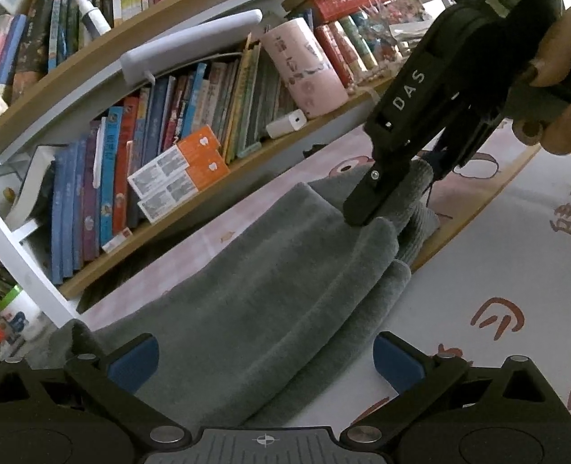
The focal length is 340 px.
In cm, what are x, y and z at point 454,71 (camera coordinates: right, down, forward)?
(7.4, -7.1, 12.3)

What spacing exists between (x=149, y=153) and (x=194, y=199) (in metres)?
0.121

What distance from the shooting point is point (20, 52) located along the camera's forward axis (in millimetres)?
370

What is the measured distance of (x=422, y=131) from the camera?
152 millimetres

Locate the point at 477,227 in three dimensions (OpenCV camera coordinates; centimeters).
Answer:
(12.3, -0.5, 19.1)

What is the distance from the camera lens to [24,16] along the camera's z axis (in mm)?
351

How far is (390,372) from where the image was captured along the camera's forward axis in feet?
0.374

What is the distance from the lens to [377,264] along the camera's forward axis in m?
0.159

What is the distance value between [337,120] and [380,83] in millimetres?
106

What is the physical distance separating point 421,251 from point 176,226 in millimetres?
431

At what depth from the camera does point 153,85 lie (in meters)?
0.482

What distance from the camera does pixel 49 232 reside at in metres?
0.541

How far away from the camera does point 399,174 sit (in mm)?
171

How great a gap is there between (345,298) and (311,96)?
1.406 feet

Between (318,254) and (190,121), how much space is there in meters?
0.410

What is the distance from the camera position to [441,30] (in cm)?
11.6

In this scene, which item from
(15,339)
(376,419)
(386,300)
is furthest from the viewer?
(15,339)

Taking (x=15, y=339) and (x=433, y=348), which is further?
(x=15, y=339)

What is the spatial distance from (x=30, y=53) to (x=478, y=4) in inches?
23.67

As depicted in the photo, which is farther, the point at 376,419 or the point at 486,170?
the point at 486,170

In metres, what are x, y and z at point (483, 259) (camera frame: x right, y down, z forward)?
(0.112, 0.014, 0.167)

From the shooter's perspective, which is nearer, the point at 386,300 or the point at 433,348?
the point at 433,348

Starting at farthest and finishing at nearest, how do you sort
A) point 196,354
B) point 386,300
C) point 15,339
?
point 15,339 → point 196,354 → point 386,300
